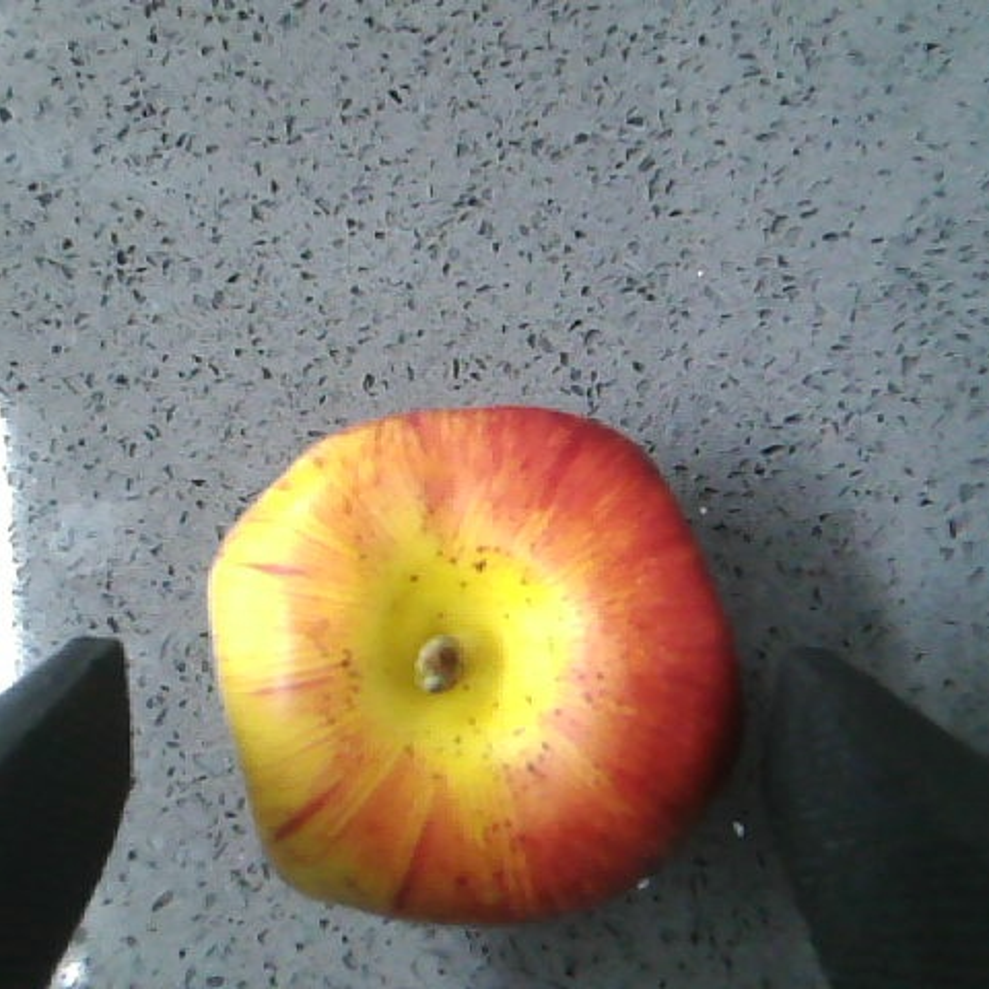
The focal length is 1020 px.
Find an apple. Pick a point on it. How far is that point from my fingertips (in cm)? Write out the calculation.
Where the fingertips would meet: at (456, 718), depth ≈ 12.0 cm
Apple: at (474, 648), depth ≈ 12.2 cm
Forward = object depth − fingertip depth = 12.2 − 12.0 = 0.2 cm
Right of the fingertips ≈ 0.2 cm
Down from the fingertips ≈ -0.8 cm
Distance = √(forward² + right² + down²) = √(0.2² + 0.2² + (-0.8)²) = 0.8 cm
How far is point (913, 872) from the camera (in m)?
0.088
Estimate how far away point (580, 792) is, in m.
0.113
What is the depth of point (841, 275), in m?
0.188
